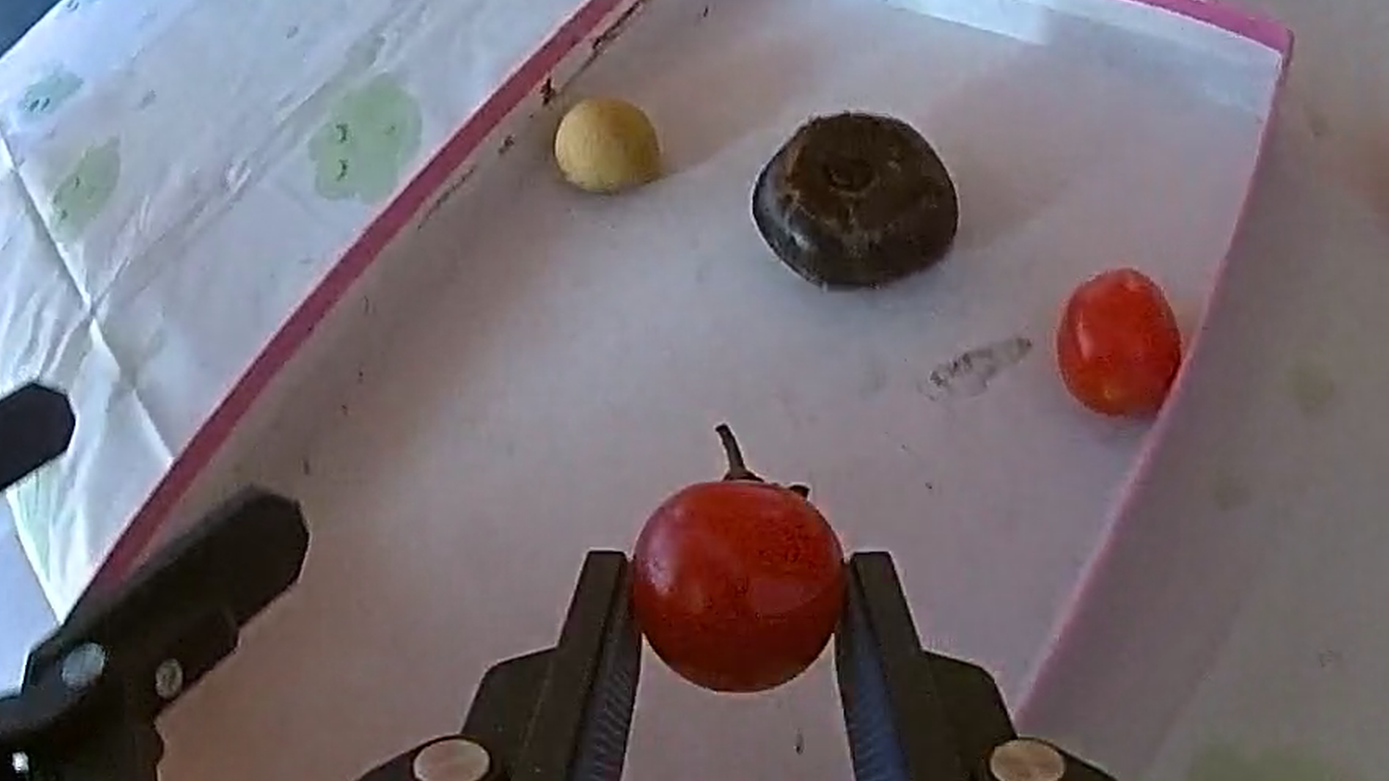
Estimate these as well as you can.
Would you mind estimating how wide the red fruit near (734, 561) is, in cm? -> It's about 2.6 cm across.
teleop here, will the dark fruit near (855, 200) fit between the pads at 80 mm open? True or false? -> True
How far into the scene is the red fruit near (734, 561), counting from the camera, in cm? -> Roughly 10.8 cm from the viewpoint.
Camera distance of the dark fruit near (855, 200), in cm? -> 21.7 cm or so.
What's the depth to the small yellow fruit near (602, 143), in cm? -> I'd estimate 25.3 cm.
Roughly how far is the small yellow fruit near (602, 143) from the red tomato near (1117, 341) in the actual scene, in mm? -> They're about 142 mm apart.
